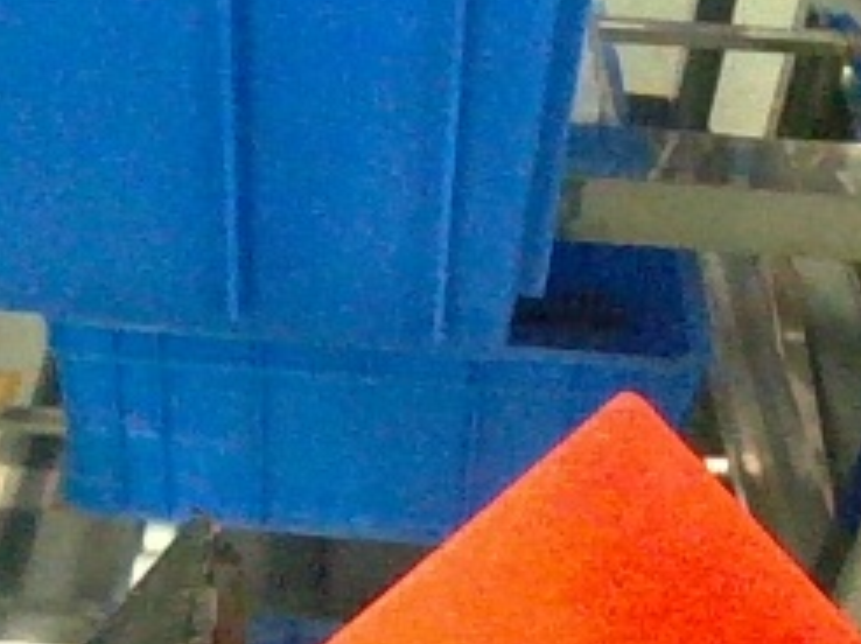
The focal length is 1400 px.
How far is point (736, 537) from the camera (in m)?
0.083
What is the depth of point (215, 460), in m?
0.920
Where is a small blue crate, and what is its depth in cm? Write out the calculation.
Location: (355, 442)
Edges: (69, 462), (705, 360)
Size in the image = √((705 − 69)² + (462 − 360)²) = 644 px
True size ≈ 41.8 cm
Distance = focal length × true size ÷ size in the image = 1400 × 41.8 ÷ 644 = 90.9 cm
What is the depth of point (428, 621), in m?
0.082
